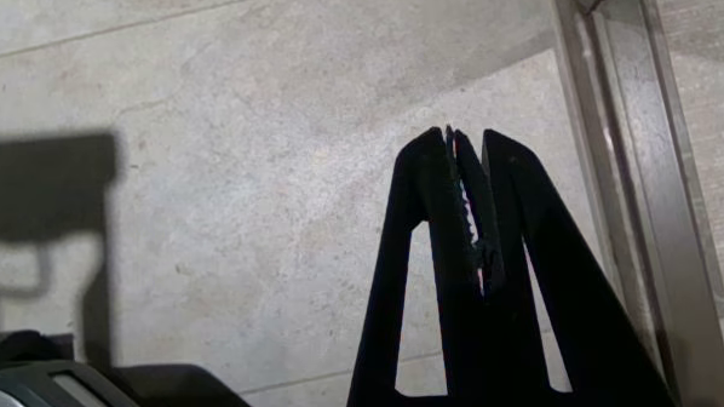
Give me the range from the camera to point [705, 213]. Use centimetres.
52.9 centimetres
So how far away from us is point [660, 144] in this picture? Use centimetres.
52.8 centimetres
Is point [644, 127] out past 99 centimetres from the camera?
No
How much greater is the camera distance to point [329, 201] than to point [682, 304]? Use centimetres.
9.3 centimetres
Camera distance of point [148, 348]? Use centimetres.
62.5 centimetres
Point [329, 201] is how far from point [682, 304]? Use centimetres.
26.8 centimetres
Let me know the depth of point [38, 116]. Use centimetres.
64.5 centimetres
